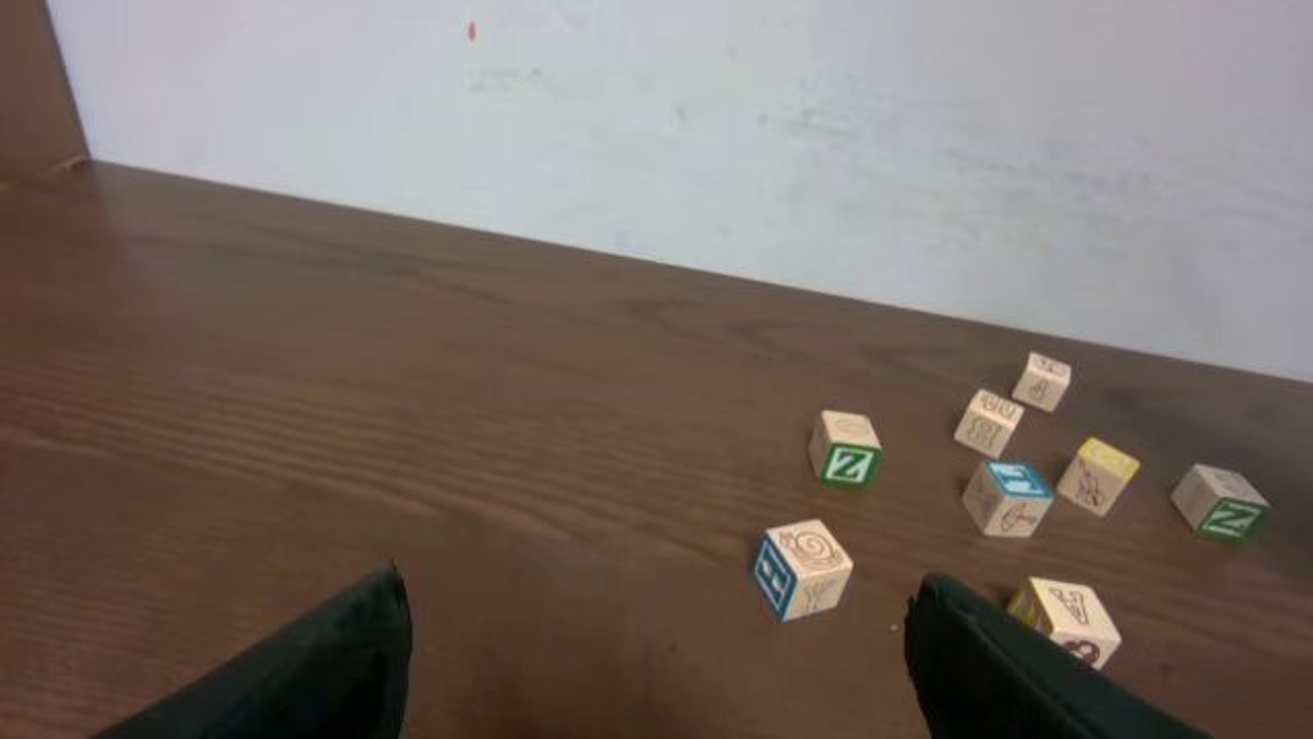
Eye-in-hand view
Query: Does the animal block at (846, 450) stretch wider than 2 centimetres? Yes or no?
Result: yes
